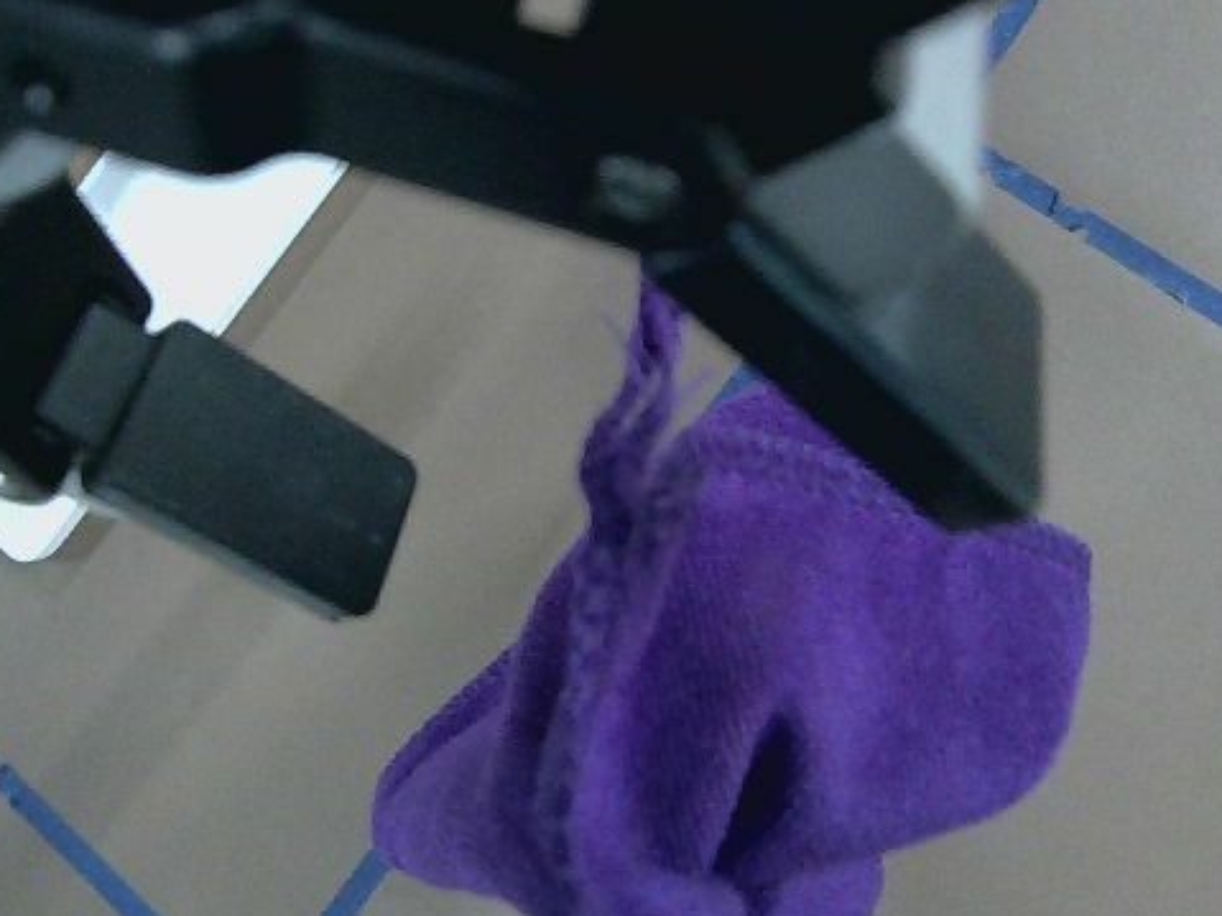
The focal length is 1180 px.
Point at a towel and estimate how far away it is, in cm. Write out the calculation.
Position in the image: (771, 682)
Edge pixels: (544, 589), (973, 820)
Size in the image = √((973 − 544)² + (820 − 589)²) = 487 px
True size ≈ 7.2 cm
Depth = focal length × true size ÷ size in the image = 1180 × 7.2 ÷ 487 = 17.4 cm
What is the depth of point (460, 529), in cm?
42.8
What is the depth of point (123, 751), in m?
0.438
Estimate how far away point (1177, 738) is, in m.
0.375
